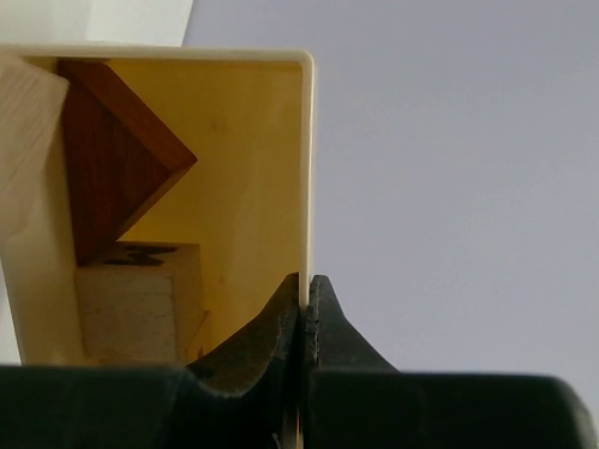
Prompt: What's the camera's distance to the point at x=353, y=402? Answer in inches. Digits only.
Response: 1.3

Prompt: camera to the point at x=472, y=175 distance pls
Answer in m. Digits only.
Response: 0.584

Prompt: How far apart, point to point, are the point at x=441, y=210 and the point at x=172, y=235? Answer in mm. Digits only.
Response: 499

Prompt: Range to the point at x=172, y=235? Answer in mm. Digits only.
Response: 179

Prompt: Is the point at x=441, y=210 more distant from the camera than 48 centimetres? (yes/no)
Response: Yes

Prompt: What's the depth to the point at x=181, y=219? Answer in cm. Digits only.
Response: 17.6

